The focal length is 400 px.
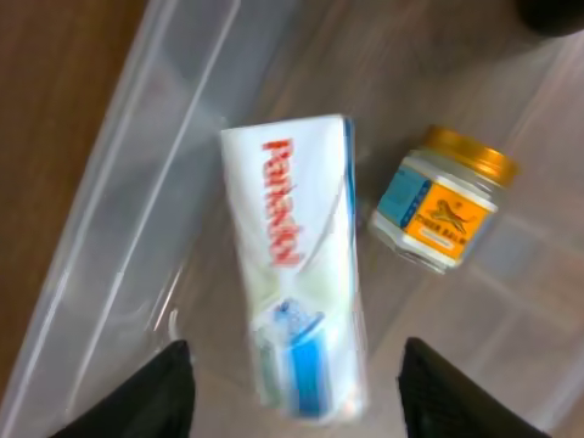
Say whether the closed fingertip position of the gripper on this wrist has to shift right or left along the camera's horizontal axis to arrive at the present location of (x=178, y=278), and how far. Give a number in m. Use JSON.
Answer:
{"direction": "left", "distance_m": 0.061}

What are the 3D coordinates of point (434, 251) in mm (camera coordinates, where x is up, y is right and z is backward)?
(-12, 55, -149)

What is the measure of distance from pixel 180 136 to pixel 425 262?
128 mm

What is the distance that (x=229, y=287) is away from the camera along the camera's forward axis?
20.8 centimetres

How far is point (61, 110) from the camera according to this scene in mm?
200

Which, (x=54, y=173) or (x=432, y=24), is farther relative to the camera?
(x=54, y=173)

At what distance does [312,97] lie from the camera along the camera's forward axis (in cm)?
18.5

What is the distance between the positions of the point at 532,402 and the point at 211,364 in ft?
0.56

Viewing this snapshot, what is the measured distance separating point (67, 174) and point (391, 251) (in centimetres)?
17.1

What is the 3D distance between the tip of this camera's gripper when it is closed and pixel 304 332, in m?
0.06

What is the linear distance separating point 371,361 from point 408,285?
0.152ft

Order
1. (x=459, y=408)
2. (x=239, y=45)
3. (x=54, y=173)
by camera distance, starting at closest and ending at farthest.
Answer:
(x=459, y=408)
(x=239, y=45)
(x=54, y=173)

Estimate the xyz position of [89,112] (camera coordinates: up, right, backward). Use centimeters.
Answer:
(5.3, -10.1, -19.9)

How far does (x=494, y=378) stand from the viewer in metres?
0.20

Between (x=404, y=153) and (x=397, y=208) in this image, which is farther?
(x=404, y=153)

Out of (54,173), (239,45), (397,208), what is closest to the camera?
(397,208)

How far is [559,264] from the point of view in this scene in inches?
7.35

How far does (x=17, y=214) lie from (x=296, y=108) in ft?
0.53

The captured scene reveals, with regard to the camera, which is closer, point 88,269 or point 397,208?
point 397,208

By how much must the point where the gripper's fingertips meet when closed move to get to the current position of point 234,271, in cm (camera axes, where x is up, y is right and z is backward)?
(0.7, -3.1, -11.0)

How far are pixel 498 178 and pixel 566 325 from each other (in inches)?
3.99

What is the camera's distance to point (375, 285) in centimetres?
19.9

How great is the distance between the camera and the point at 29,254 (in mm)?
218

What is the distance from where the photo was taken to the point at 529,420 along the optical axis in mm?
204

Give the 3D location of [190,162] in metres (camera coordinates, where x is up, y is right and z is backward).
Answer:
(0.028, -0.050, -0.197)

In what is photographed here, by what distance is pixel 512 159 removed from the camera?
0.18 meters

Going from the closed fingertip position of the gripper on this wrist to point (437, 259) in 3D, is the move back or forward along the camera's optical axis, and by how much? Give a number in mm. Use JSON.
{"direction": "forward", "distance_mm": 55}
